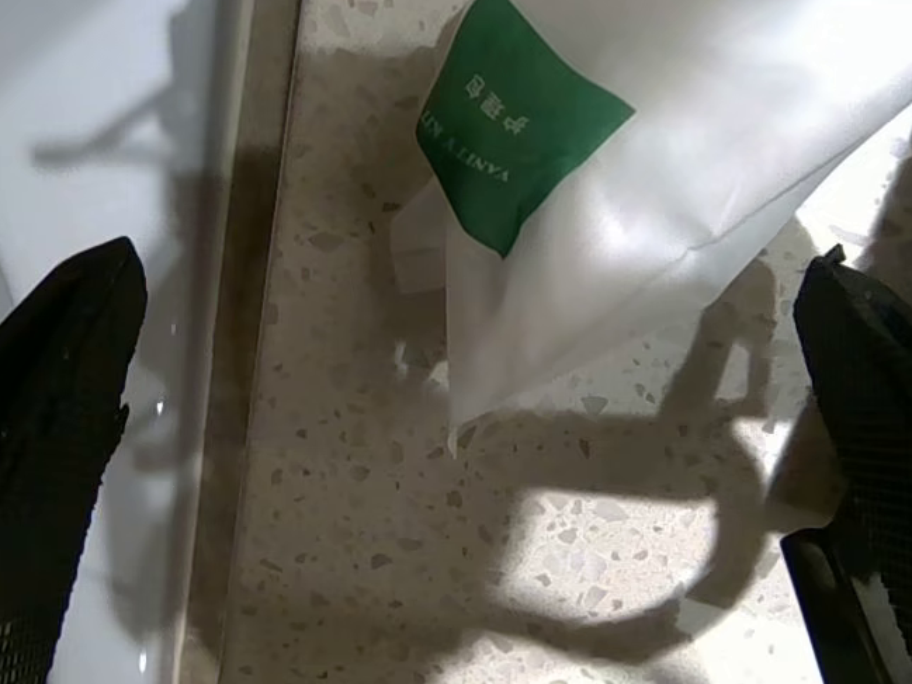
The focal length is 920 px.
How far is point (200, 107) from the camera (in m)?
0.382
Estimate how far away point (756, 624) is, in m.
0.170
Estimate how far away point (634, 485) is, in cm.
16.3
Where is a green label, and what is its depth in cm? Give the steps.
Pixel: (516, 118)
Edge pixels: (441, 183), (556, 54)
Span in the image = sqrt((556 - 441)^2 + (183 - 54)^2) = 173 px
True span ≈ 2.2 cm
Depth = focal length * true span / span in the image = 920 * 2.2 / 173 = 11.7 cm
